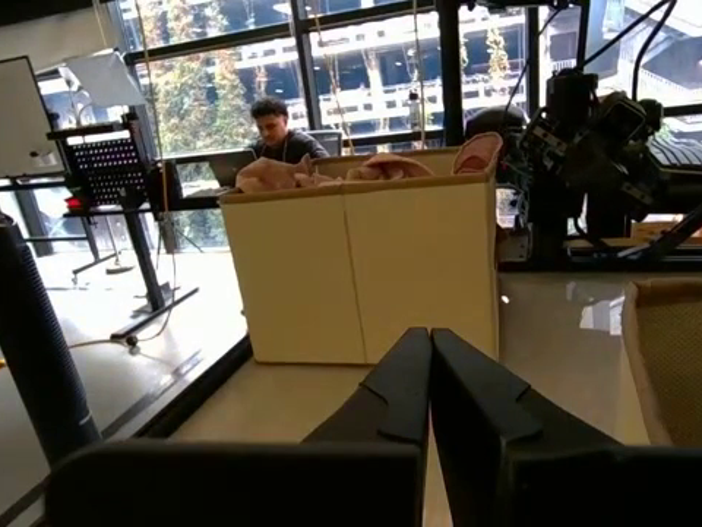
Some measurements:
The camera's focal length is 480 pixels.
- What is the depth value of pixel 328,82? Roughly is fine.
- It's 11 feet away.
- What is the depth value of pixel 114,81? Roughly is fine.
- It's 11 feet away.
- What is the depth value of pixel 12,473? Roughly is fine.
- It's 6 feet away.
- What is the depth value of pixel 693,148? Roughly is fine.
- It's 3 feet away.
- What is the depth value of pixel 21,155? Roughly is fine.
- It's 12 feet away.
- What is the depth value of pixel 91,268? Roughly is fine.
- It's 12 feet away.
